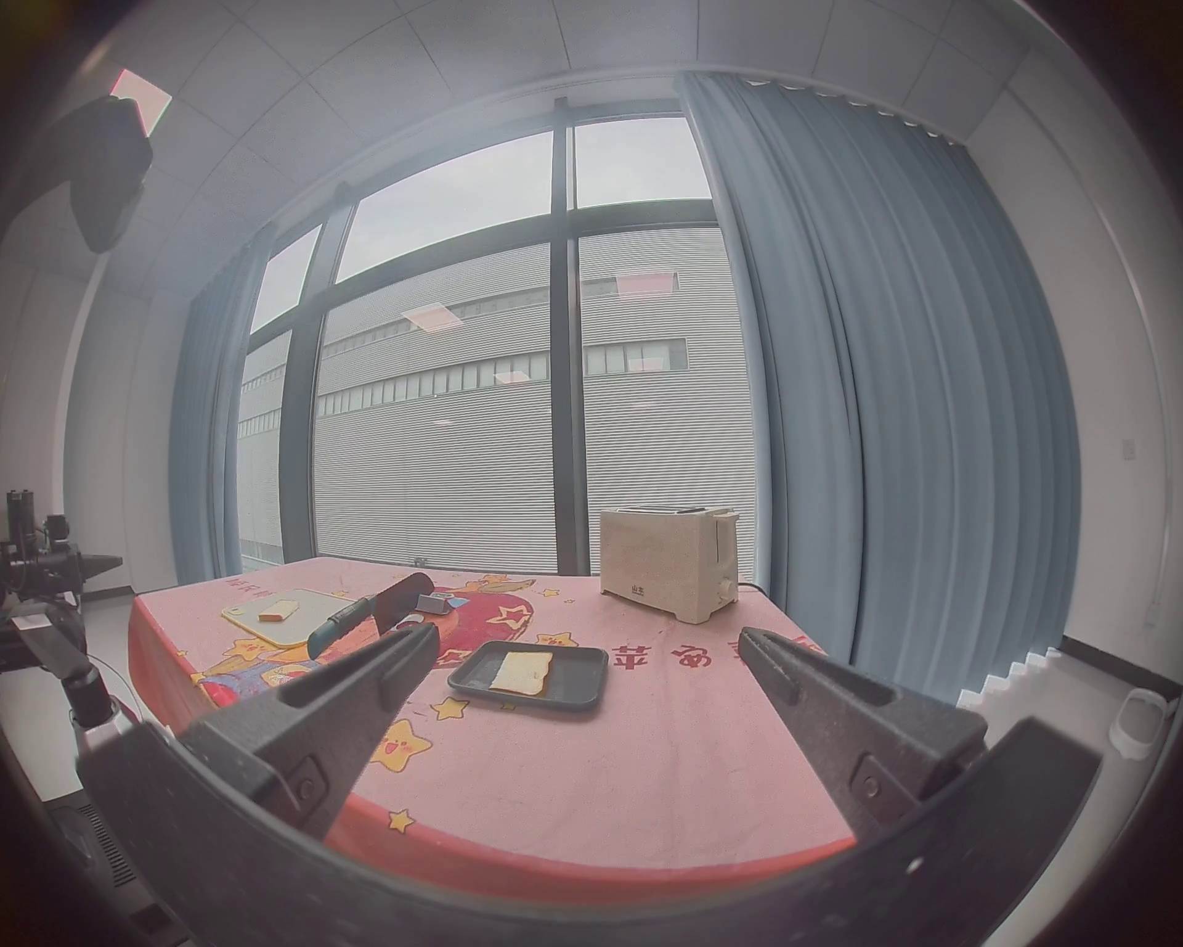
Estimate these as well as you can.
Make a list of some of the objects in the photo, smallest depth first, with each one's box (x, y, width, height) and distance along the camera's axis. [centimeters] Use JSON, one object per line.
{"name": "dark gray tray", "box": [448, 641, 160, 70], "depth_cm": 30.6}
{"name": "bread slice", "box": [490, 651, 63, 45], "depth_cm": 30.7}
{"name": "beige toaster", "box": [600, 507, 138, 117], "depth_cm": 44.7}

